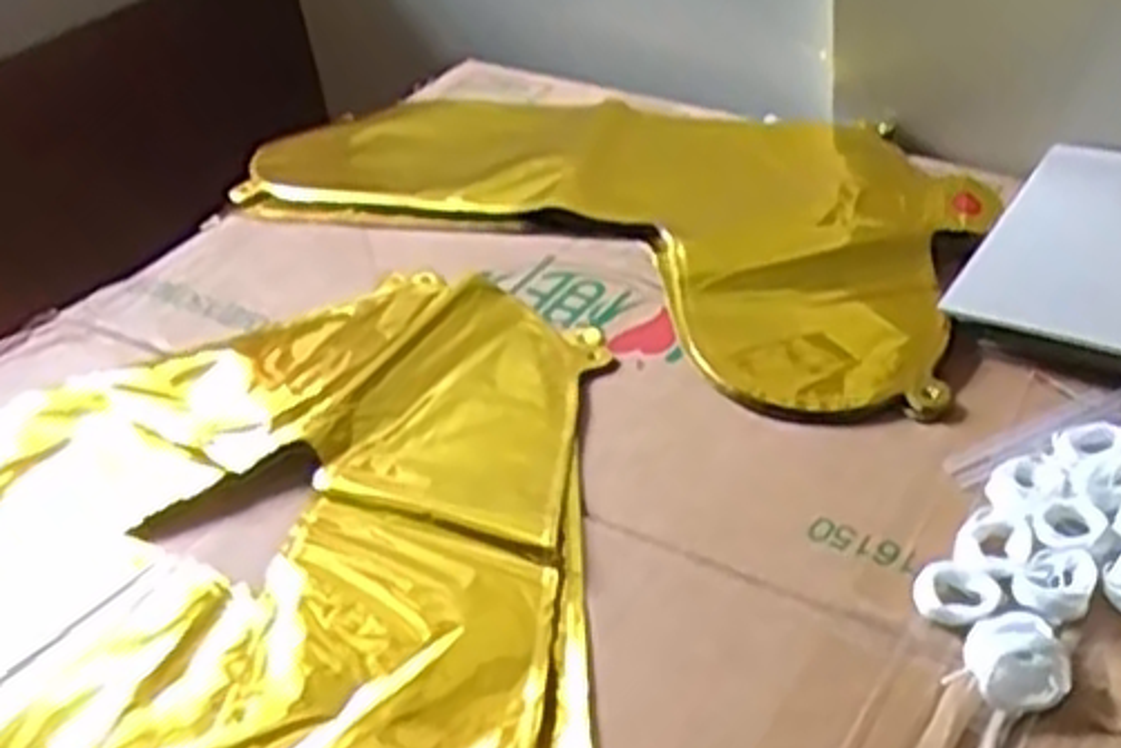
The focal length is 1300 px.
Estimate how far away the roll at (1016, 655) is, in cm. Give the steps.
Opposite edges: (963, 661), (1071, 661)
True size ≈ 3.5 cm
Size in pixels = 1071 - 963 = 108 px
Distance = focal length · true size / size in pixels = 1300 · 3.5 / 108 = 42.1 cm
